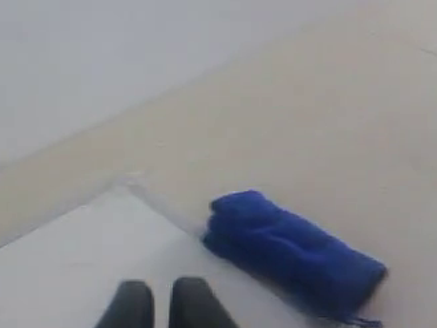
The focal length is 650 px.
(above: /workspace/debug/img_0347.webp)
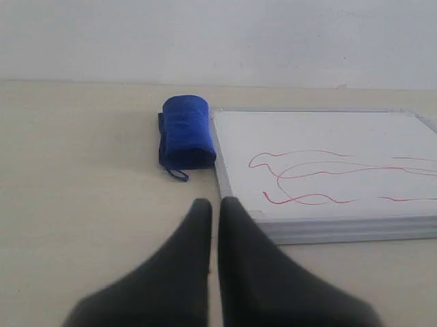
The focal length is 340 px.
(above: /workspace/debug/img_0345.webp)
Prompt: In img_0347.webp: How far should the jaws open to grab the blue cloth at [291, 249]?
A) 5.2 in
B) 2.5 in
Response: B

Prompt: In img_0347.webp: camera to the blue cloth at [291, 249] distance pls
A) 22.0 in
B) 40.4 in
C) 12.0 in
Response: A

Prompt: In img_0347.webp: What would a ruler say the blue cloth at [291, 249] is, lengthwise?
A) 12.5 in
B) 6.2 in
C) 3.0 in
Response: B

